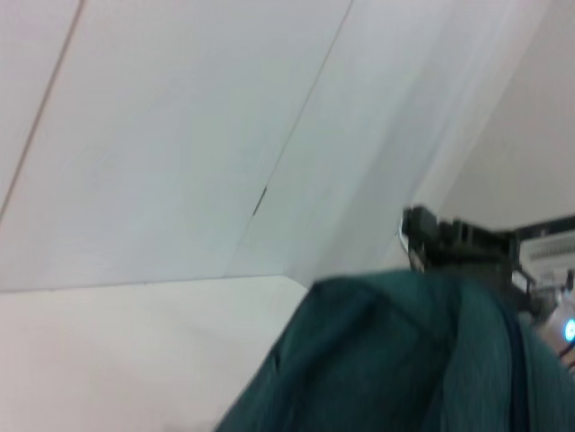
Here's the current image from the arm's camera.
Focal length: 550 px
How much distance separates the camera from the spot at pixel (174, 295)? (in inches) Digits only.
25.3
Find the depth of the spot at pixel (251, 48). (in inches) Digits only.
23.2
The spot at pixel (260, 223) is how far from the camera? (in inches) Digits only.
31.5
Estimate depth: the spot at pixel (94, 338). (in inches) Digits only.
18.7
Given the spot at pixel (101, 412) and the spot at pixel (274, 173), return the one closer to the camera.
spot at pixel (101, 412)
